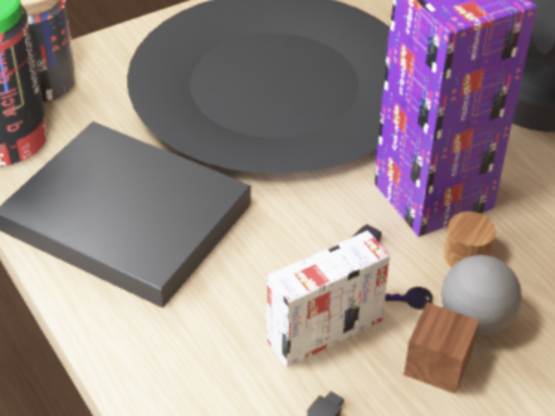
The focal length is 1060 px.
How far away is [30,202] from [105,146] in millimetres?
82

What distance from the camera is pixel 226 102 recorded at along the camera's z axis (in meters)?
0.950

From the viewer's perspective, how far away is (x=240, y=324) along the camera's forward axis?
0.777 m

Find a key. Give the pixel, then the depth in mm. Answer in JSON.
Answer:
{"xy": [412, 297], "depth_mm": 792}

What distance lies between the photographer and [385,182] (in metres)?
0.861

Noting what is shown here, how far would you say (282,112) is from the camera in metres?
0.941

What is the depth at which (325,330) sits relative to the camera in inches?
29.35

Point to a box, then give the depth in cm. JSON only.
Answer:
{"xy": [325, 298], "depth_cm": 72.0}

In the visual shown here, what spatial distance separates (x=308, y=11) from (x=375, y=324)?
0.385m

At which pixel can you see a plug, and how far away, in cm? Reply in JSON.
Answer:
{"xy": [324, 412], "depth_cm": 71.3}

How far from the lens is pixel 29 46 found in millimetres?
836

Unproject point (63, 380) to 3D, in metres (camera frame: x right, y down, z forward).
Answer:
(-0.370, 0.298, 1.855)

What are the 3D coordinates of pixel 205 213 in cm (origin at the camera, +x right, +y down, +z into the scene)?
(-5.6, 0.4, 82.4)

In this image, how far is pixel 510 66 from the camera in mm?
754

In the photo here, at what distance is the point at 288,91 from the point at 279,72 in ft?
0.097

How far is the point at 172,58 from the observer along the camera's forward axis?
98.4cm
